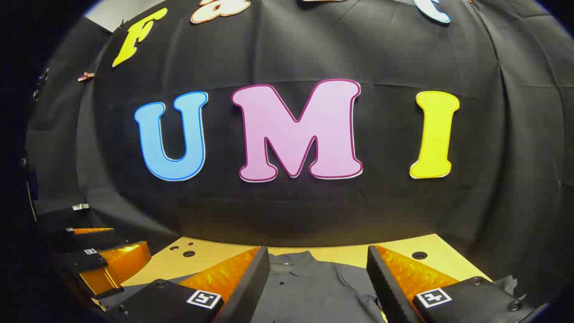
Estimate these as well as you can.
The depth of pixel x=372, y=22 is 42.8 centimeters.
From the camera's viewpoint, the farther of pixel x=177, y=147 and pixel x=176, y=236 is pixel x=176, y=236.
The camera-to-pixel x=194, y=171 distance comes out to 58.6 centimeters.
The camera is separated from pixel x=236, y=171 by 57.1 centimeters.
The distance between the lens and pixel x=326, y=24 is 45.0 centimeters.
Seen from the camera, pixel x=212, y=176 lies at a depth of 58.8 centimeters.
